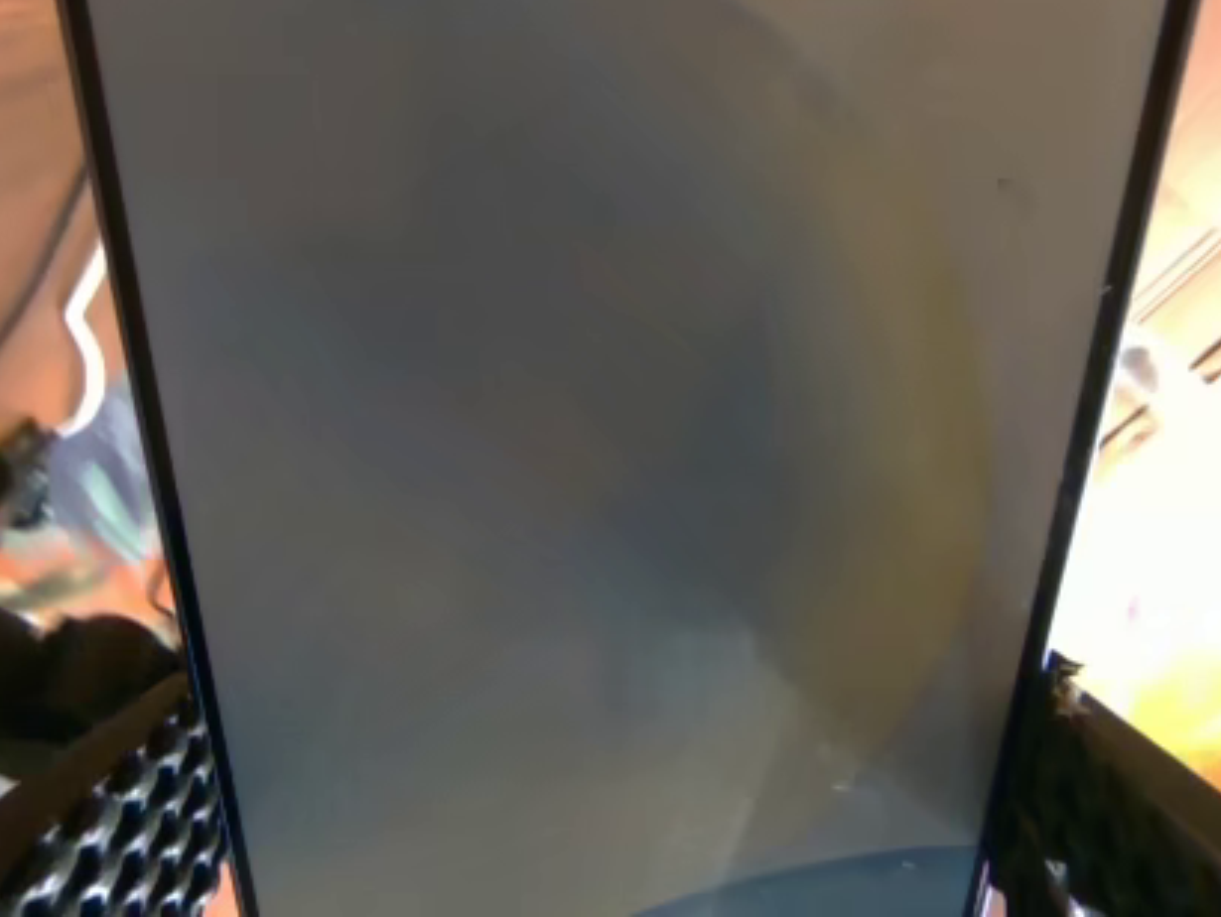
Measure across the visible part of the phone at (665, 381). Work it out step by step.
True size ≈ 7.5 cm
Endpoints: (135, 381), (1106, 381)
Apparent size = 1106 − 135 = 971 px
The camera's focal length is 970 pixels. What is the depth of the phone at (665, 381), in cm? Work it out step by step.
Depth = focal length × true size ÷ apparent size = 970 × 7.5 ÷ 971 = 7.5 cm
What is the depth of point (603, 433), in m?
0.08
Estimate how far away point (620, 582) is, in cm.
8.2
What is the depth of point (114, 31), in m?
0.07
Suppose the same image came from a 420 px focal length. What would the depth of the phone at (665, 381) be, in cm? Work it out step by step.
Depth = focal length × true size ÷ apparent size = 420 × 7.5 ÷ 971 = 3.2 cm
